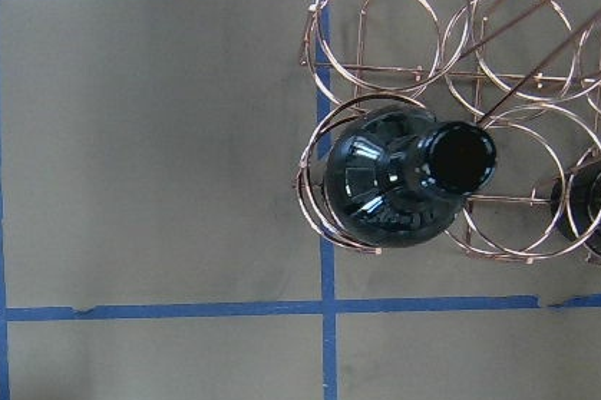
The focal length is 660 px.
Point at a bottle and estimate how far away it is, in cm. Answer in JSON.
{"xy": [403, 171], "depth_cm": 26.8}
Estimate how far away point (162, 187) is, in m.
0.488
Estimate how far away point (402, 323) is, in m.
0.489
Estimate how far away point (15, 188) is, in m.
0.490
